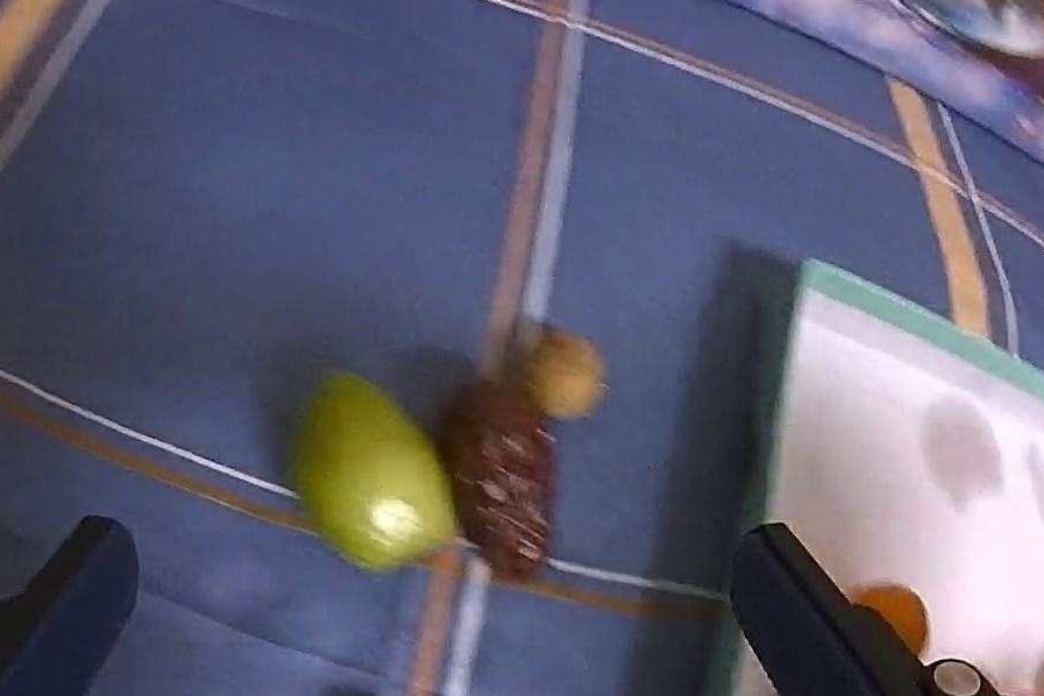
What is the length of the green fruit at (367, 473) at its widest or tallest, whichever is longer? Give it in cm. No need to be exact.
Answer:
5 cm
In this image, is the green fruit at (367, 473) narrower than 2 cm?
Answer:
No
